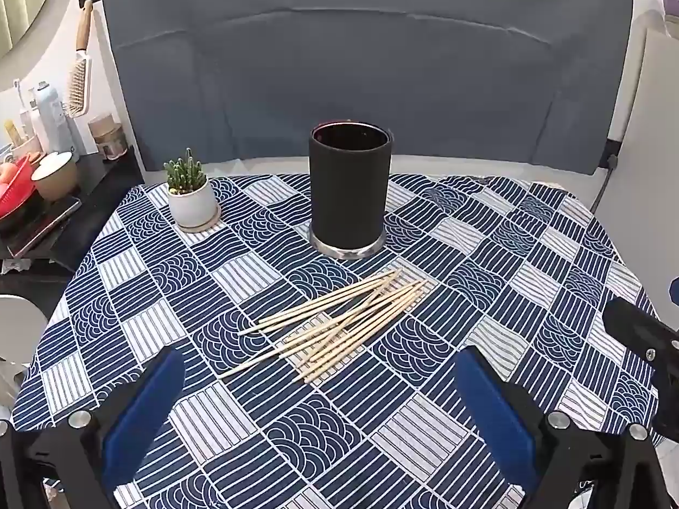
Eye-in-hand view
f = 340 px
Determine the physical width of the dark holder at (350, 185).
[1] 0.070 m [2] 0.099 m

2

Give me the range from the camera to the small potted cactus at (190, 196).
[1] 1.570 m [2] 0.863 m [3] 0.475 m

3

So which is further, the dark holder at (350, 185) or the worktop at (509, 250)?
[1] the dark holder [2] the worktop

2

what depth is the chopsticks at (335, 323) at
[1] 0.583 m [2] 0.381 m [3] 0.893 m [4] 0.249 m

2

